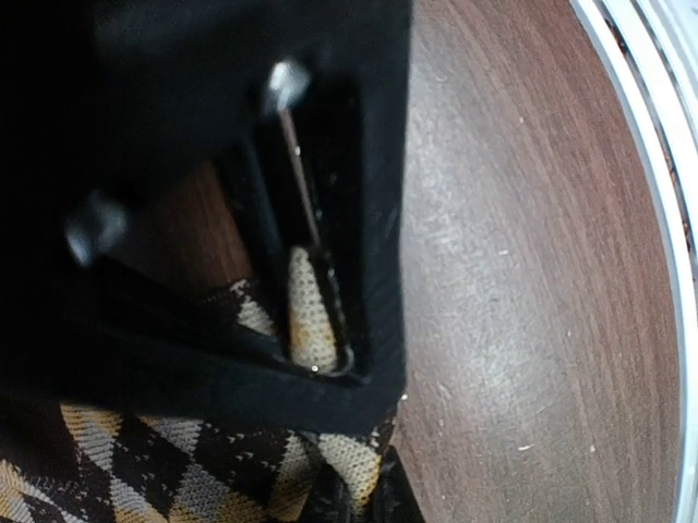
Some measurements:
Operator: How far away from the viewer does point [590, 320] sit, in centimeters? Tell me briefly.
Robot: The camera is separated from point [590, 320] by 10.5 cm.
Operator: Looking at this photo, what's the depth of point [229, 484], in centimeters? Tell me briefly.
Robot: Point [229, 484] appears at a camera distance of 9.0 cm.
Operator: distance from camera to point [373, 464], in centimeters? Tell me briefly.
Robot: Measured from the camera, point [373, 464] is 7.3 cm away.
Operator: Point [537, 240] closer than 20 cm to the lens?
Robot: yes
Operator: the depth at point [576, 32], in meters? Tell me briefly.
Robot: From the lens, point [576, 32] is about 0.102 m away.
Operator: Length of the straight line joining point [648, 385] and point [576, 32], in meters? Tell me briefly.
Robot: Point [648, 385] and point [576, 32] are 0.140 m apart.
